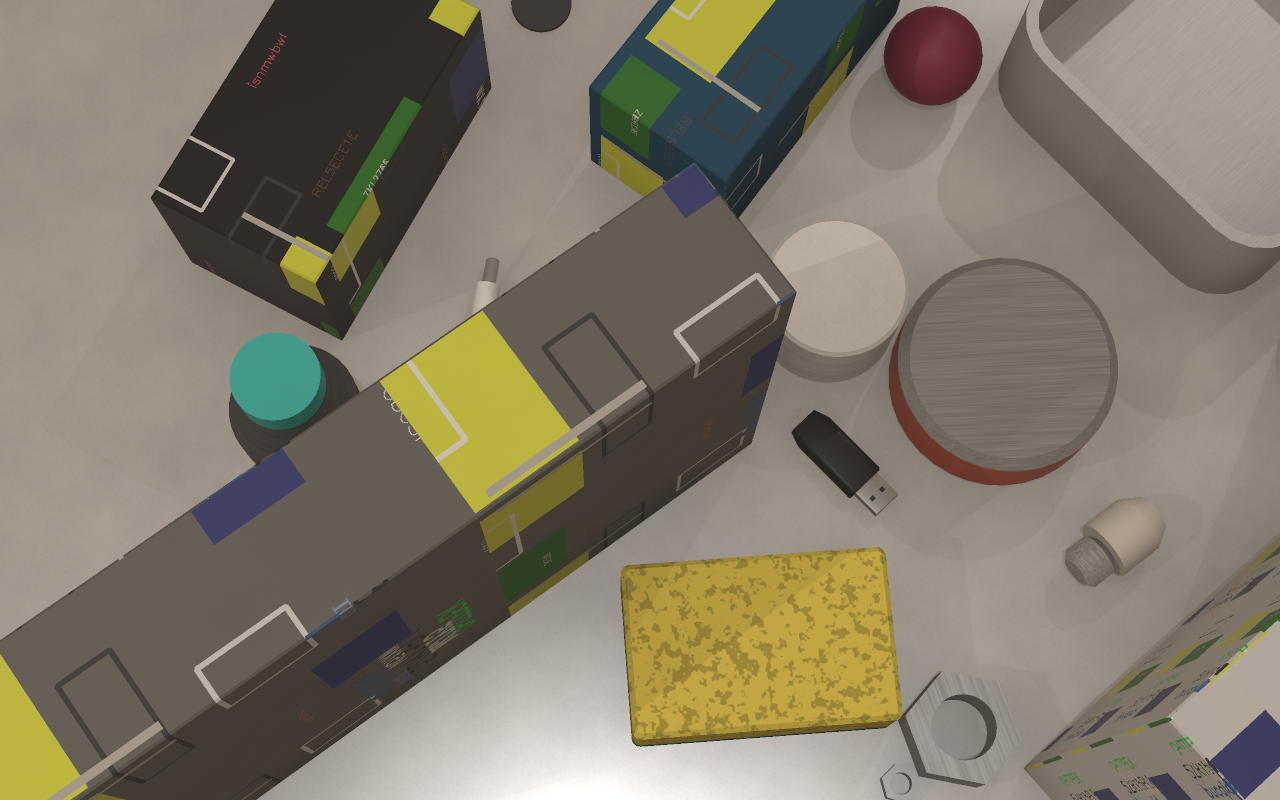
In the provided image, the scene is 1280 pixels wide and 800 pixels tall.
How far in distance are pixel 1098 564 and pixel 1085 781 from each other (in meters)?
0.10

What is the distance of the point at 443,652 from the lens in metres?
0.75

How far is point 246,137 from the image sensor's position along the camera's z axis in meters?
0.74

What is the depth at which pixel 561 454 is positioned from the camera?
0.59 meters

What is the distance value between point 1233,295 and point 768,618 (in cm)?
23.9

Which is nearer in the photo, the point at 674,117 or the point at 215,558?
the point at 215,558

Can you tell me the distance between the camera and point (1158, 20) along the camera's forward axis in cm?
84.2

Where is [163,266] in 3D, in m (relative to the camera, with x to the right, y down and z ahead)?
(-0.192, -0.054, 0.812)

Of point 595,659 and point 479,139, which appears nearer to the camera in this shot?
point 595,659

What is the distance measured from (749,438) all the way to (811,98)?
13.6 centimetres

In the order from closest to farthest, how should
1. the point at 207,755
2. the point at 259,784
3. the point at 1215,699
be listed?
the point at 1215,699
the point at 207,755
the point at 259,784

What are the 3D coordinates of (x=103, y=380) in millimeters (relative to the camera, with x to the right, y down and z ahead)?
(-213, -8, 800)

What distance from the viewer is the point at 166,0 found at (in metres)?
0.84

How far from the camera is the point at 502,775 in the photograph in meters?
0.76

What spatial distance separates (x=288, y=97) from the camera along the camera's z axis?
749 millimetres

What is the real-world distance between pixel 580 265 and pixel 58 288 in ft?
0.98

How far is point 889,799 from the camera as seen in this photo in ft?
2.50
